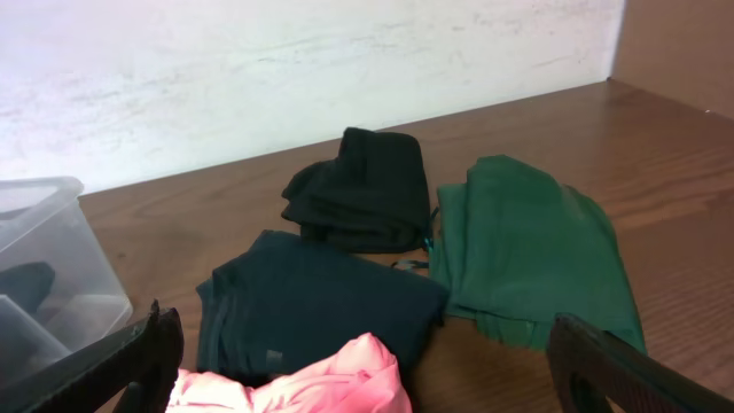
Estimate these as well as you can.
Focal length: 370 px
For the tool to point directly at the pink garment @ 348,383, does it move up or down in the camera picture? Answer: Down.
From where this photo was taken, how far away is the black garment @ 358,194? Give it in inches. Answer: 14.0 inches.
What lateral offset separates the dark green garment @ 525,262 from the gripper's fingertips? Give it in inches. Answer: Right 4.5 inches.
aligned with the black garment @ 358,194 within 1.2 inches? Write 1 for yes and 0 for no. Answer: 0
In the direction the gripper is pointing, how far off is the dark green garment @ 525,262? Give it in inches. Answer: 5.9 inches.
How far forward of the tool tip is the pink garment @ 348,383, along the tool axis? Give it in inches. Answer: 2.9 inches.
